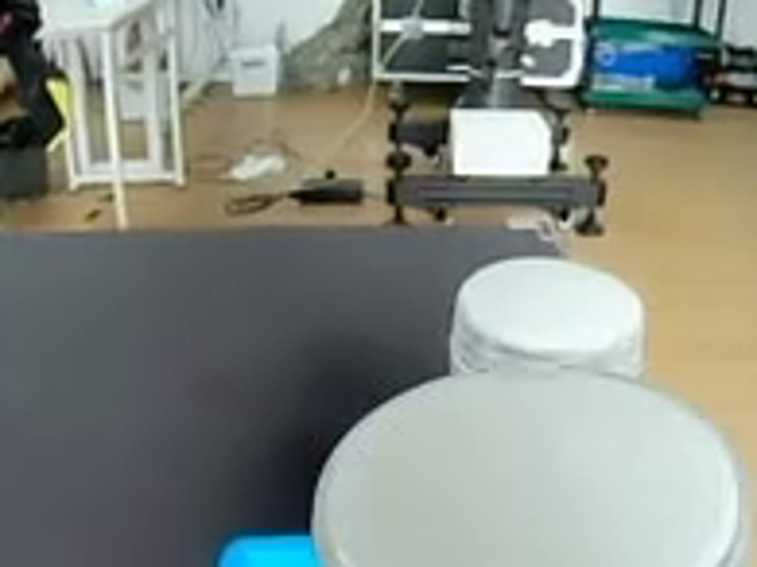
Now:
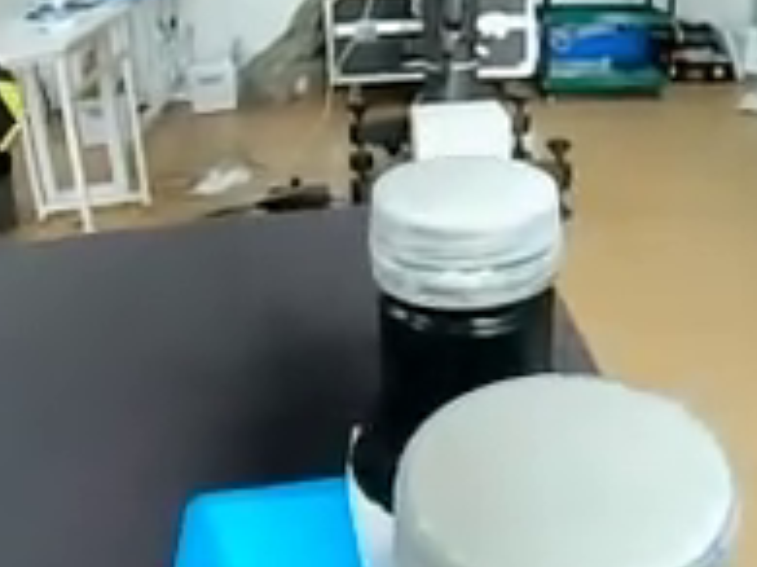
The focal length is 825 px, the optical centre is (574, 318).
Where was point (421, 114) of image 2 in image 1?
[461, 118]
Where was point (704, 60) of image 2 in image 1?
[747, 85]
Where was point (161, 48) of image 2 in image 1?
[206, 28]
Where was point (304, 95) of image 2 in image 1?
[346, 86]
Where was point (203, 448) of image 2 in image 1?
[240, 464]
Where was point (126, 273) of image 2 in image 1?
[162, 277]
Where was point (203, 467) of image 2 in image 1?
[239, 486]
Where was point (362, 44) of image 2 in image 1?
[409, 42]
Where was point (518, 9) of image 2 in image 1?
[566, 20]
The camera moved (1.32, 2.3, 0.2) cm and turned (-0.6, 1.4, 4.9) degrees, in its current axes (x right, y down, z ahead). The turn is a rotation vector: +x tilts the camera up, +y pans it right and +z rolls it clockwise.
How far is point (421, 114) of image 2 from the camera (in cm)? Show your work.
In image 1: (461, 118)
Lens distortion: small
With the camera's turn undone = (461, 118) rotated by (0.6, -1.4, -4.9) degrees = (423, 119)
Shift in y = 119 - 114 = 5 px, too small to triangulate
Depth by eye ~ 243.1 cm
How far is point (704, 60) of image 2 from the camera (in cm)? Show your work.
In image 1: (747, 85)
Lens distortion: too large to triangulate
Depth by eye ~ 412.9 cm
